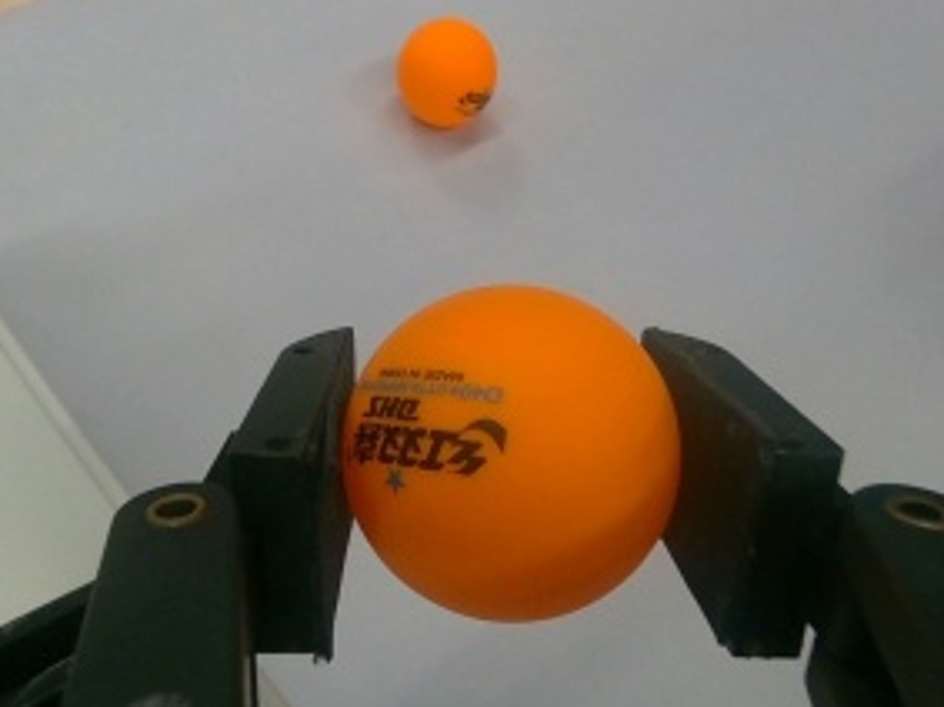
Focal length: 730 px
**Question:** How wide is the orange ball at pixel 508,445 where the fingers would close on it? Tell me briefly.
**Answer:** The real width of the orange ball at pixel 508,445 is roughly 4.1 cm.

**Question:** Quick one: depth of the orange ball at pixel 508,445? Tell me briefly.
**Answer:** The orange ball at pixel 508,445 sits 8.1 cm from the camera.

